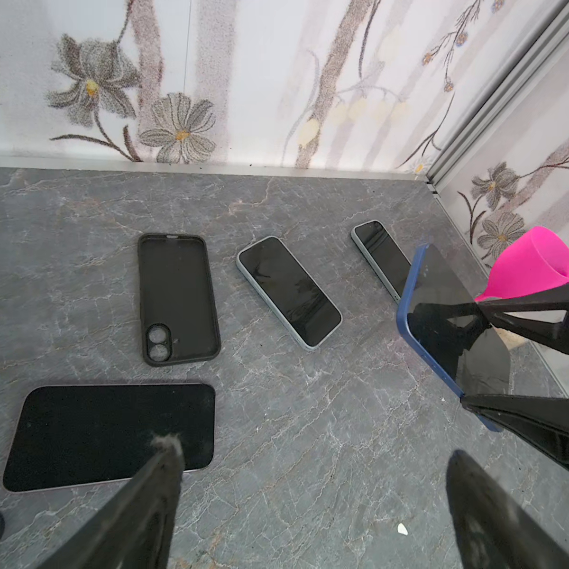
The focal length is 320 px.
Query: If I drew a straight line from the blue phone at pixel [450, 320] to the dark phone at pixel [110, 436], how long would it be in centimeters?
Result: 28.3 cm.
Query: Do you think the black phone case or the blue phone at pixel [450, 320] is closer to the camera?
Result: The blue phone.
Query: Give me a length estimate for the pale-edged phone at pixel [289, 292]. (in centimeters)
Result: 14.8 cm.
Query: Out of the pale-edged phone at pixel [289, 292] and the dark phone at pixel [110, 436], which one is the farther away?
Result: The pale-edged phone.
